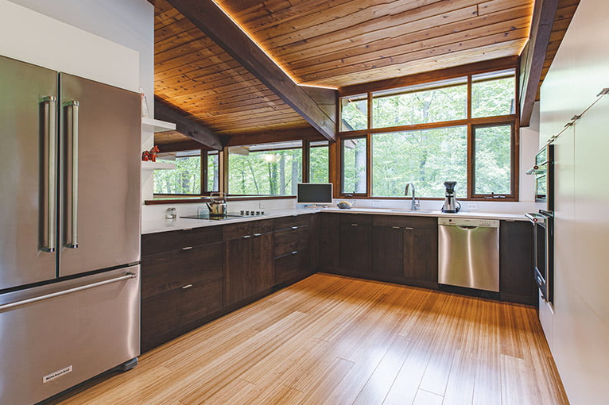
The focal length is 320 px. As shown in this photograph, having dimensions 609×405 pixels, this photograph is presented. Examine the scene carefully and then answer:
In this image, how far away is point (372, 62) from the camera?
412 centimetres

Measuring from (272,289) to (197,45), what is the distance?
3093 millimetres

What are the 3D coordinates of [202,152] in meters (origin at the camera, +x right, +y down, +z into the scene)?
(-2.31, -1.13, 7.20)

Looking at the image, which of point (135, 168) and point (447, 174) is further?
point (447, 174)

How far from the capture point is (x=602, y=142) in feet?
3.61

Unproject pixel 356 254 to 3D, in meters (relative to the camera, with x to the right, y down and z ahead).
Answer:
(0.74, 0.73, 4.43)

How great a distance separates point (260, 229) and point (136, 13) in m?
2.40

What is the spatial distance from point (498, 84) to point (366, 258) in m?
2.90

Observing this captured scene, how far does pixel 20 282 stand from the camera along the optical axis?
5.47ft

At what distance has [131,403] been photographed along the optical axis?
6.01 ft

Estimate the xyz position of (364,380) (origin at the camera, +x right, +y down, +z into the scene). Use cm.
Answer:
(39, 114, 204)

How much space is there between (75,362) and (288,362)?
1.29 m

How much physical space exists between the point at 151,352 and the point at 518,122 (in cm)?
460

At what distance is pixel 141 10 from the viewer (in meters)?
2.98

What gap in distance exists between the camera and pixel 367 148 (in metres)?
5.02

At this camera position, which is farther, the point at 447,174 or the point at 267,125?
the point at 267,125

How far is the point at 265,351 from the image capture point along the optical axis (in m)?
2.41

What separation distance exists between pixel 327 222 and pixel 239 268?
180 centimetres

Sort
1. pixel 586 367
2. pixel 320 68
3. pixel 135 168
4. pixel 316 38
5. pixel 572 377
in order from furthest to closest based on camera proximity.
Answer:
pixel 320 68
pixel 316 38
pixel 135 168
pixel 572 377
pixel 586 367

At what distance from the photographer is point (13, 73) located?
1.61 m

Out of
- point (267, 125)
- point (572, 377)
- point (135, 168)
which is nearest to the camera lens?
point (572, 377)

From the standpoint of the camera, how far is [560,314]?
189 centimetres
